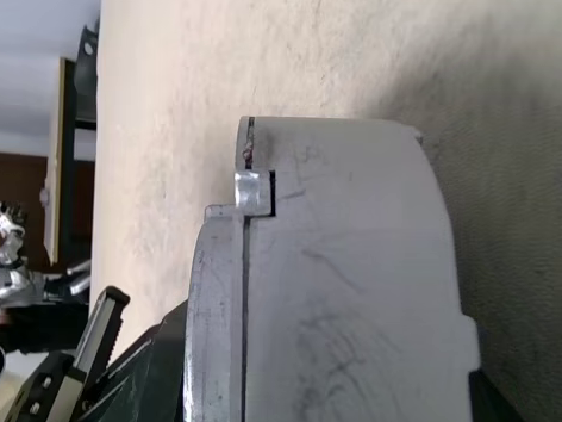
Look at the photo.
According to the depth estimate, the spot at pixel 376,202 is 2.7 in from the camera.
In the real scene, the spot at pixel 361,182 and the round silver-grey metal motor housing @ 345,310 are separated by 0.8 in, point to point.
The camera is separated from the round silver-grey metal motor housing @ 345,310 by 2.4 in.
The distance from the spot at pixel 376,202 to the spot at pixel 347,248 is 0.4 in.
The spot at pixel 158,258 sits 13.4 in from the camera.
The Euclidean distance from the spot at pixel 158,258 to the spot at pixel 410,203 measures 11.6 in.
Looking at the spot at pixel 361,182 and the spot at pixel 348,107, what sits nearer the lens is the spot at pixel 361,182.
